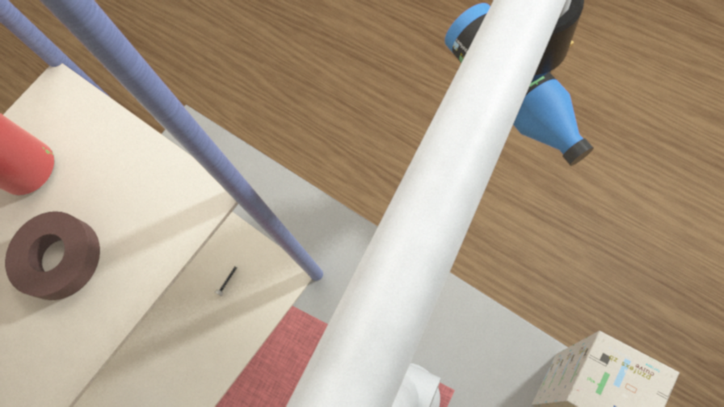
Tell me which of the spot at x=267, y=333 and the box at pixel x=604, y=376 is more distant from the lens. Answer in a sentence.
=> Comparing the box at pixel x=604, y=376 and the spot at x=267, y=333, the more distant object is the spot at x=267, y=333.
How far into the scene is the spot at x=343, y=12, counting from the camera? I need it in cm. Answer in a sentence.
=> Seen from the camera, the spot at x=343, y=12 lies at a depth of 177.2 centimeters.
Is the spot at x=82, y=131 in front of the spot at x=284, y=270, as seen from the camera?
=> Yes
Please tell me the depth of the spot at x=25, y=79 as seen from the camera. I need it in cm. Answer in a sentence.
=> From where the picture was taken, the spot at x=25, y=79 is about 184.2 centimeters away.
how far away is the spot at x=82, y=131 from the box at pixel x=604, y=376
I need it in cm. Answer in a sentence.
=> Between the box at pixel x=604, y=376 and the spot at x=82, y=131, the distance is 50.9 centimeters.
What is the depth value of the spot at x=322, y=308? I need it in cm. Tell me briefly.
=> The spot at x=322, y=308 is at a depth of 77.1 centimeters.
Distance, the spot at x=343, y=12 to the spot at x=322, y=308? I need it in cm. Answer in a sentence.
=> The 3D distance between the spot at x=343, y=12 and the spot at x=322, y=308 comes to 122.5 centimeters.
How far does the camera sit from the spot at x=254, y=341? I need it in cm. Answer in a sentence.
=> The image puts the spot at x=254, y=341 at a depth of 76.3 centimeters.
